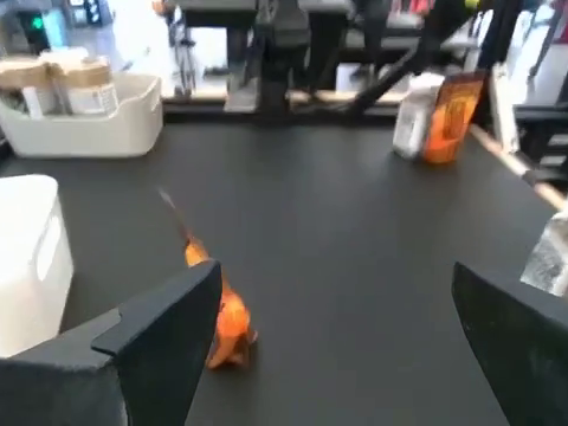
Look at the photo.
Could you check which is nearer to the camera, the point at <413, 343> or the point at <14, 121>? Format: JSON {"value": "point at <413, 343>"}
camera to the point at <485, 130> longer than camera to the point at <454, 162>? Format: JSON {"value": true}
Distance from camera to the point at <237, 217>: does it exceed 80 cm? Format: JSON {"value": false}
The point at <109, 82> is how far from the camera (centimetres)? No need to be exact. Format: JSON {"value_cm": 50}
Quick one: depth of the point at <91, 124> (centimetres)? No need to be exact. Format: JSON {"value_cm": 50}
